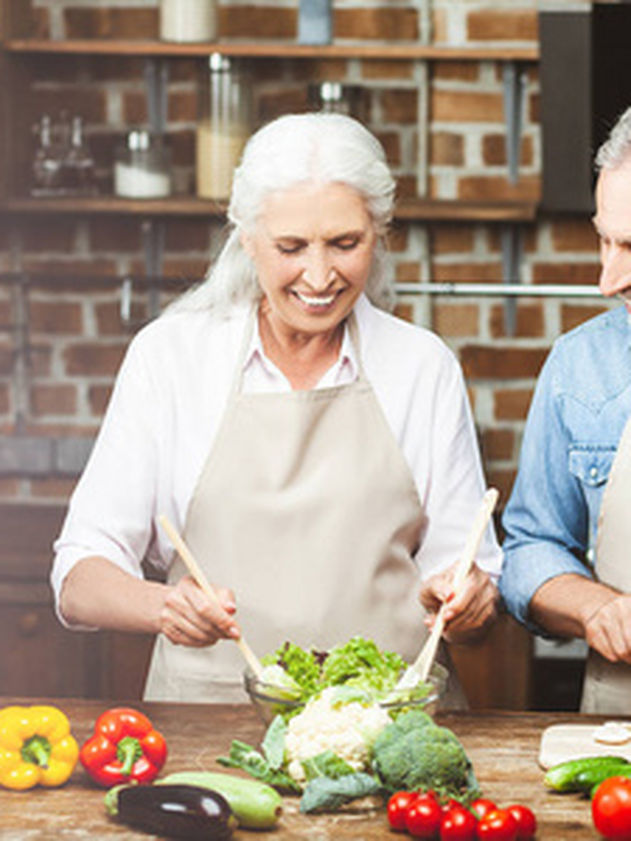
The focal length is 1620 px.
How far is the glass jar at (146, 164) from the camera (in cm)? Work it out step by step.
Opposite edges: (142, 129), (142, 199)
Physical size ≈ 16.5 cm
Apparent size = 199 - 129 = 70 px
Depth = focal length * physical size / apparent size = 1620 * 16.5 / 70 = 381.9 cm
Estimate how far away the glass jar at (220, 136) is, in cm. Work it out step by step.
Opposite edges: (230, 58), (218, 201)
Physical size ≈ 33.2 cm
Apparent size = sqrt((230 - 218)^2 + (201 - 58)^2) = 144 px
Depth = focal length * physical size / apparent size = 1620 * 33.2 / 144 = 373.5 cm
